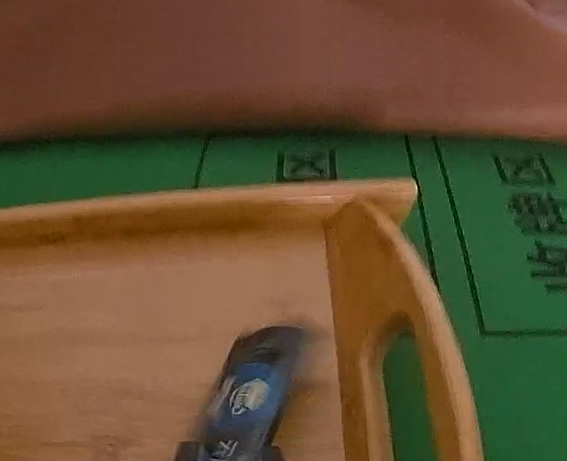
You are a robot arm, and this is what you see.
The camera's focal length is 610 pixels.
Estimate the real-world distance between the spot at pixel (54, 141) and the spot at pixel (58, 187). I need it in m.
approximately 0.056 m
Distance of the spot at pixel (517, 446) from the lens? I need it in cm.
approximately 20.9 cm
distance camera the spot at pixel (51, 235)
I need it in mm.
approximately 290 mm
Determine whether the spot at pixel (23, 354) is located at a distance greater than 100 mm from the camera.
yes
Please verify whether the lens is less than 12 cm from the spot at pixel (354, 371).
no
